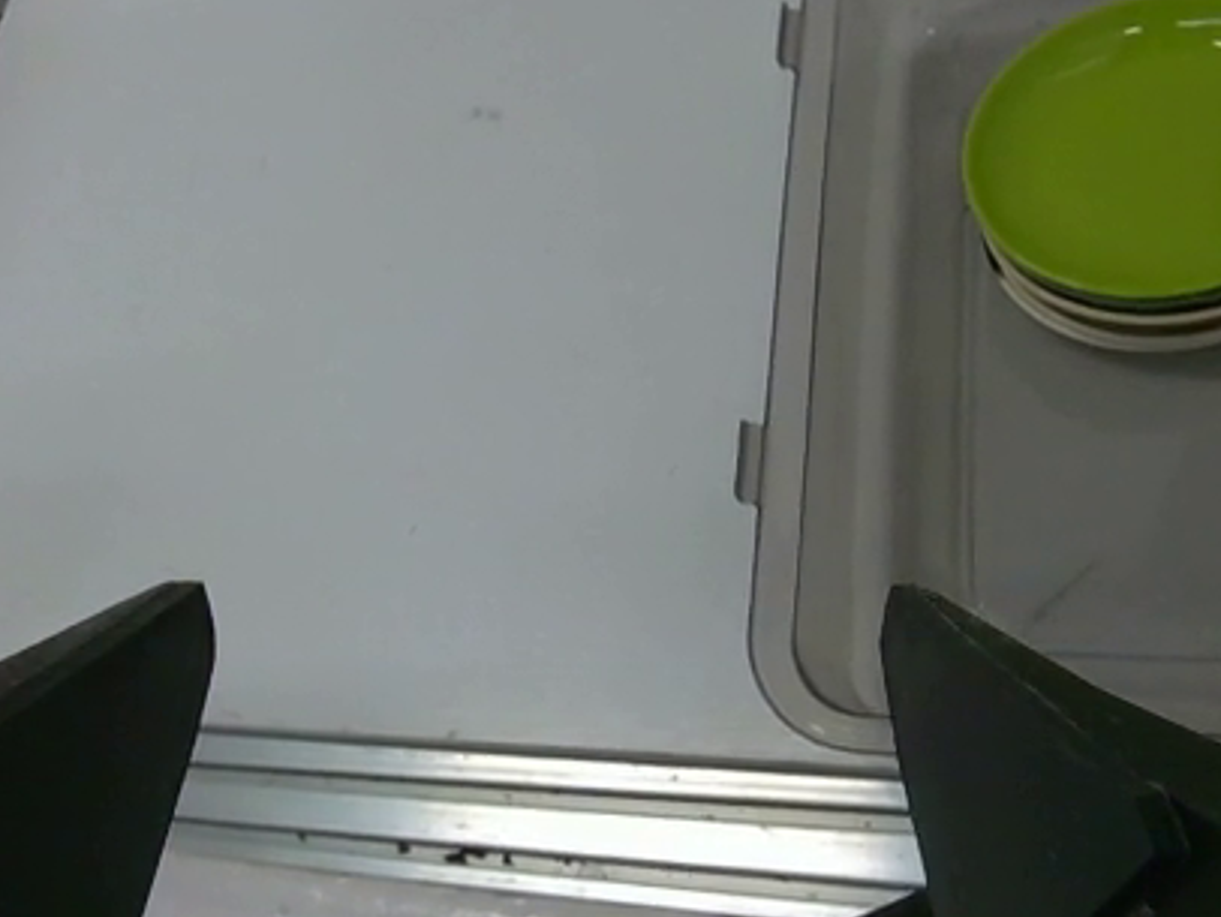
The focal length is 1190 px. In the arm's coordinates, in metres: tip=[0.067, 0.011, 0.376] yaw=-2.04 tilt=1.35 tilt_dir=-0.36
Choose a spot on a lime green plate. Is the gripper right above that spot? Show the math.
Lime green plate: at (1183, 136)
Going straight down, the gripper lands at: (982, 894)
Error right in the picture ≈ 0.125 m
Error up in the picture ≈ 0.281 m
Picture right, in the arm's axes = (cos(yaw), sin(yaw)) = (cos(-2.04), sin(-2.04)) = (-0.452, -0.892)
Picture up, in the arm's axes = (-sin(yaw), cos(yaw)) = (0.892, -0.452)
Move = error right · picture right + error up · picture up = 0.125 · (-0.452, -0.892) + 0.281 · (0.892, -0.452) = (0.194, -0.239) m
New position = tip + move = (0.067, 0.011) + (0.194, -0.239) = (0.261, -0.228) m
Distance to move = √(0.194² + (-0.239)²) = 0.308 m
Lined up (within 0.02 m)? 0.308 ≥ 0.02, so no
